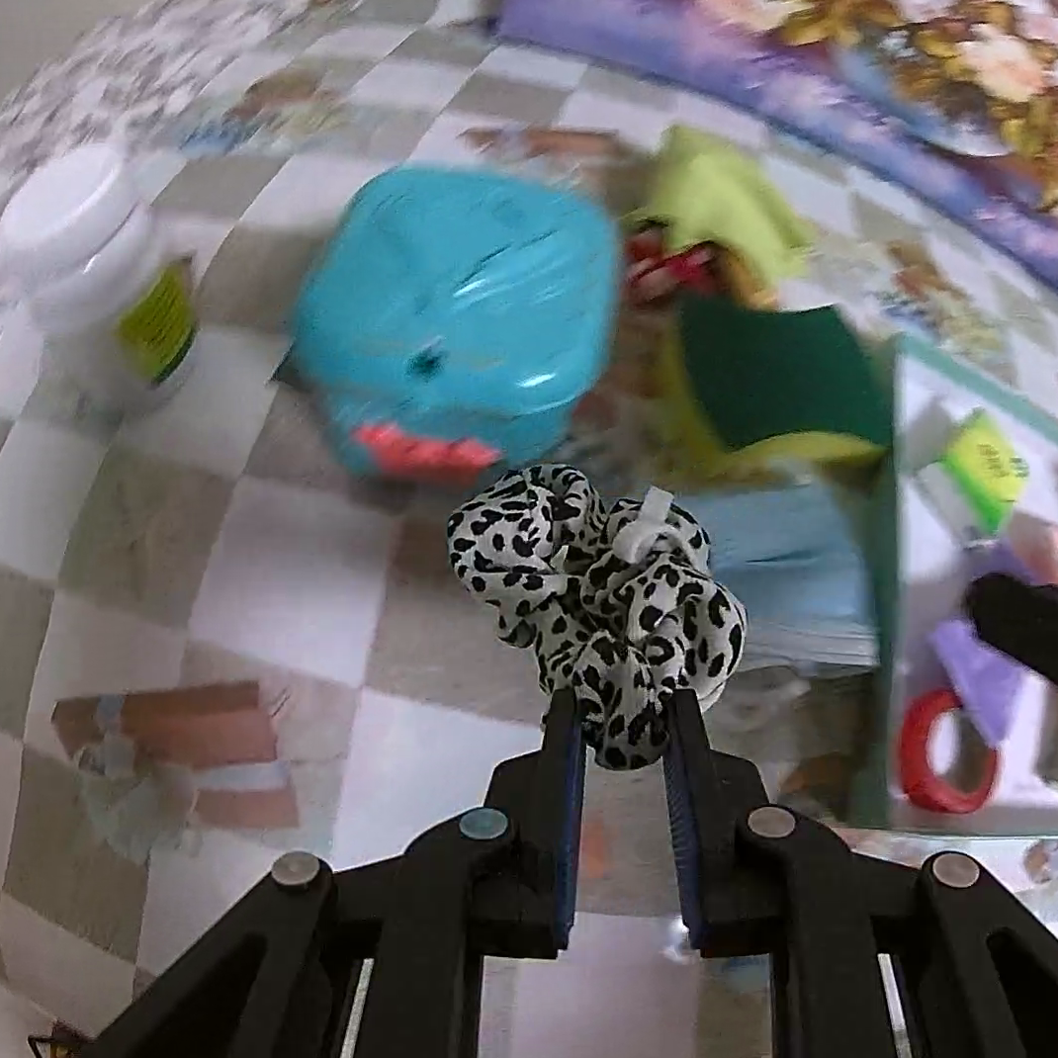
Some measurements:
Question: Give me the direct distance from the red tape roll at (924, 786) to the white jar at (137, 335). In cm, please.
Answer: 34.4 cm

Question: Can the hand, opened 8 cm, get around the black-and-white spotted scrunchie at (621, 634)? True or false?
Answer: true

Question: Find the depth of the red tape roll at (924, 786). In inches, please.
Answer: 8.4 in

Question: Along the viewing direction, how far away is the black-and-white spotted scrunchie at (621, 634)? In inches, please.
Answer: 5.0 in

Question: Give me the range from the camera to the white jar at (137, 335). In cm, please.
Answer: 15.2 cm

